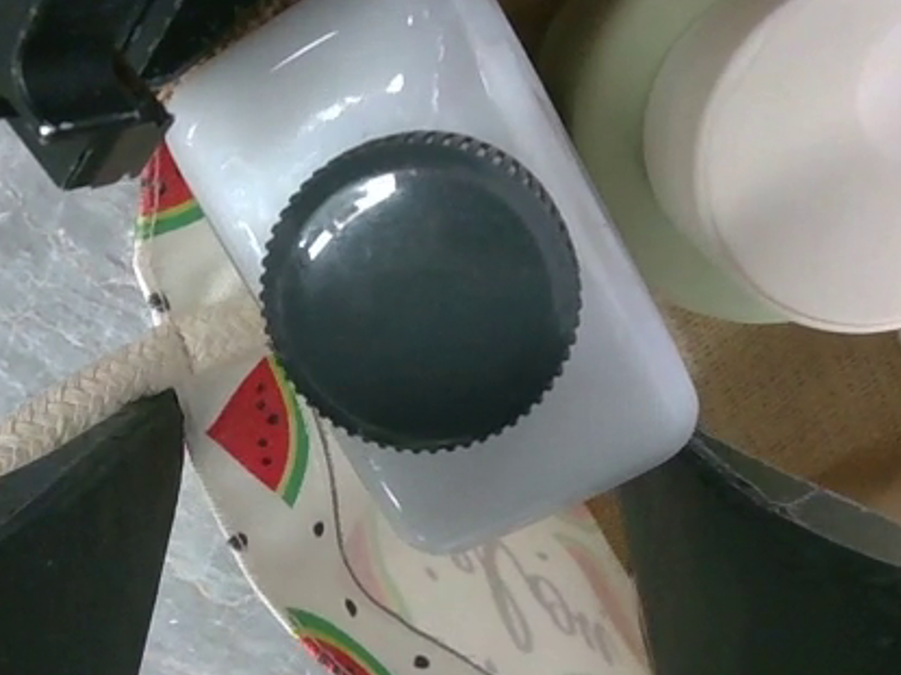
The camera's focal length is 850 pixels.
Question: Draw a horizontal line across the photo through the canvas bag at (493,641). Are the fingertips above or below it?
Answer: above

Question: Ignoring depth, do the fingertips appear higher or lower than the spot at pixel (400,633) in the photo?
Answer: higher

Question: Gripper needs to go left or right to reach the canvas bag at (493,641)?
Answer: right

